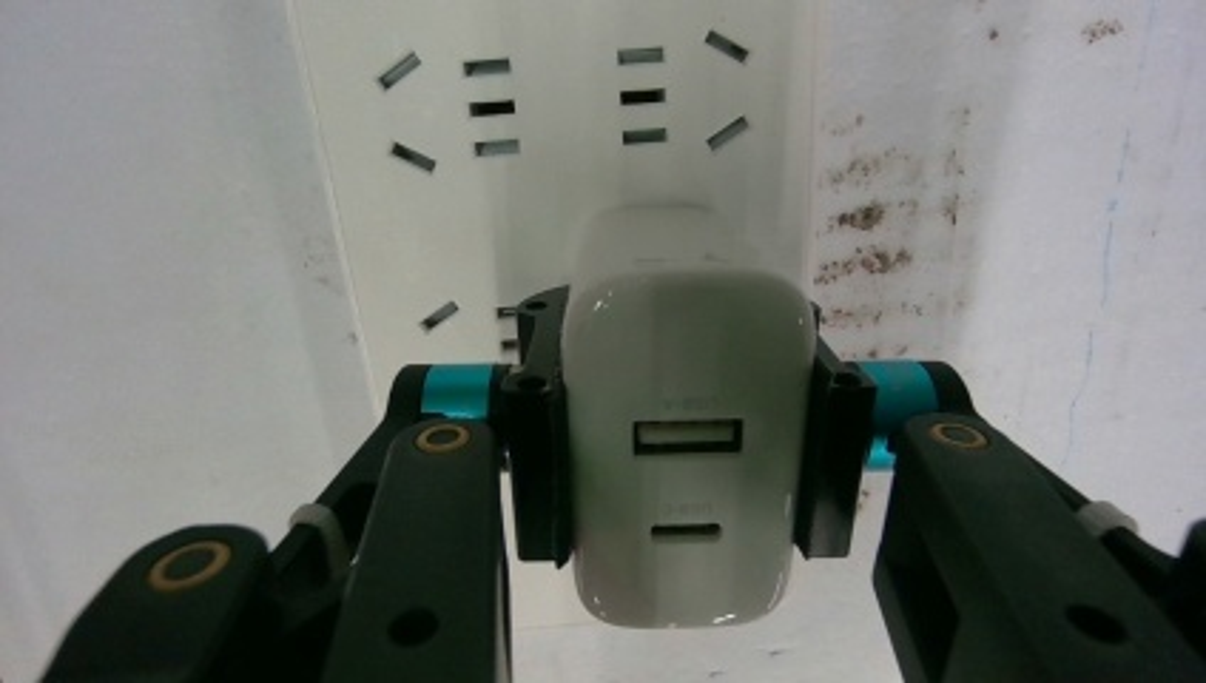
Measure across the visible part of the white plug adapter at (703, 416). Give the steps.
True size ≈ 3.1 cm
Edge pixels: (570, 416), (803, 416)
Size in pixels = 803 - 570 = 233 px
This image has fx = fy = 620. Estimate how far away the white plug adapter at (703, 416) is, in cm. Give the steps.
Distance from the camera = focal length * true size / size in pixels = 620 * 3.1 / 233 = 8.2 cm
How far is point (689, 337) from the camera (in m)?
0.078
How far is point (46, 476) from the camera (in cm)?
15.2
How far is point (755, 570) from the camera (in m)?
0.090
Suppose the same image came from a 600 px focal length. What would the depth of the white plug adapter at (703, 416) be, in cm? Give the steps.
Distance from the camera = focal length * true size / size in pixels = 600 * 3.1 / 233 = 8.0 cm
